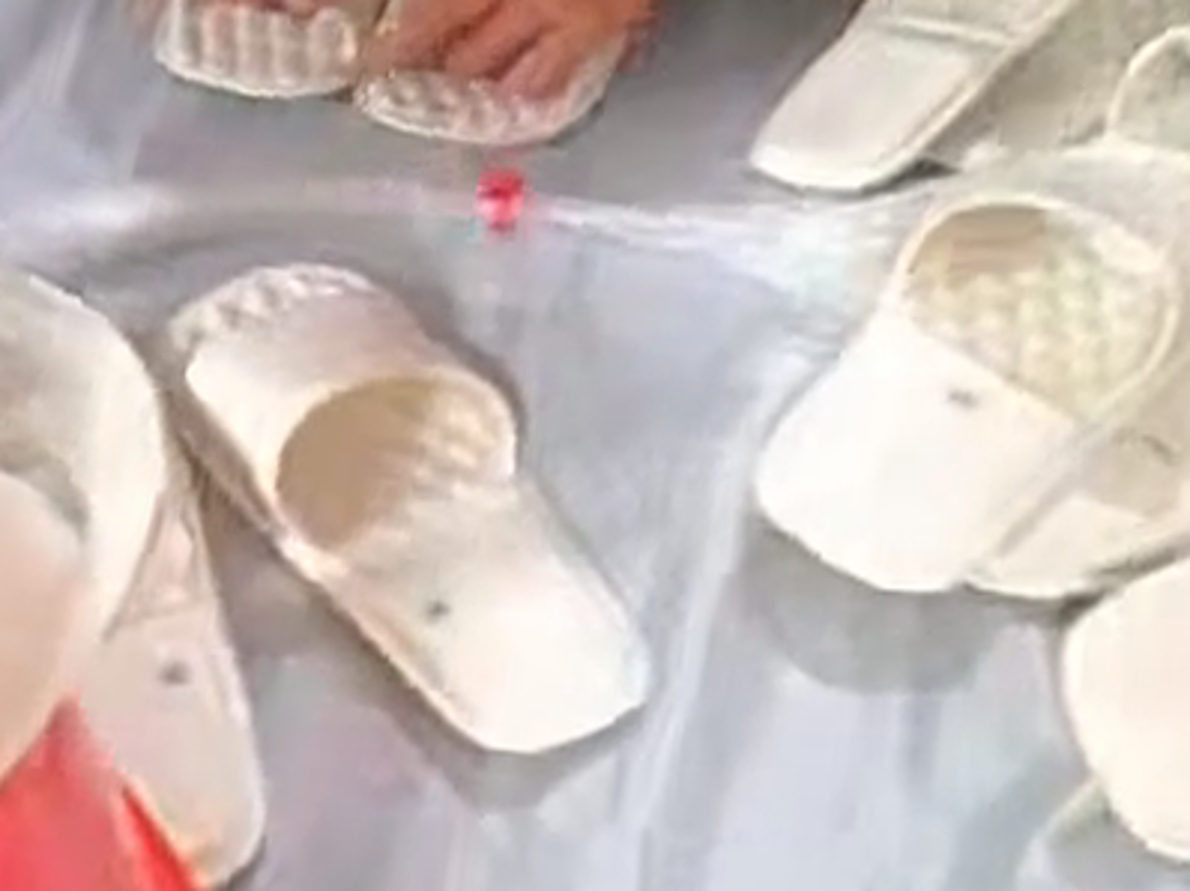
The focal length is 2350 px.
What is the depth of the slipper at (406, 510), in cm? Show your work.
Opposite edges: (206, 292), (631, 716)
Real size across the line of sight ~ 20.7 cm
Apparent size = sqrt((631 - 206)**2 + (716 - 292)**2) = 600 px
Distance from the camera = focal length * real size / apparent size = 2350 * 20.7 / 600 = 81.1 cm
